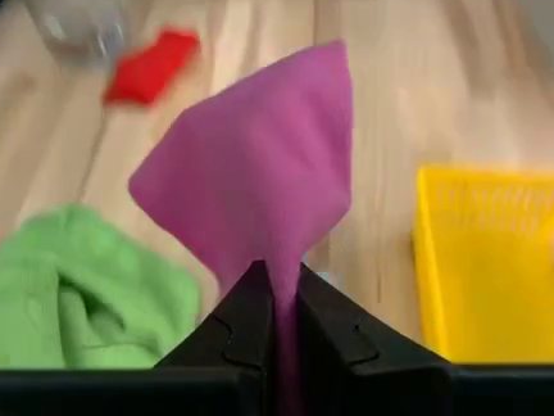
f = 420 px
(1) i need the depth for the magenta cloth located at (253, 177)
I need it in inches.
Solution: 4.3 in
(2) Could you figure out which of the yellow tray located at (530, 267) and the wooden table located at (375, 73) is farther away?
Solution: the wooden table
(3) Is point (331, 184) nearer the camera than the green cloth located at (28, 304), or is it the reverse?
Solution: point (331, 184)
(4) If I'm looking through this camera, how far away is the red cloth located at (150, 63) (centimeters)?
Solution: 39.8 cm
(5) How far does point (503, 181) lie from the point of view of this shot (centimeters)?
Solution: 27.4 cm
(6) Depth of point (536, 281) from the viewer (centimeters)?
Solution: 29.0 cm
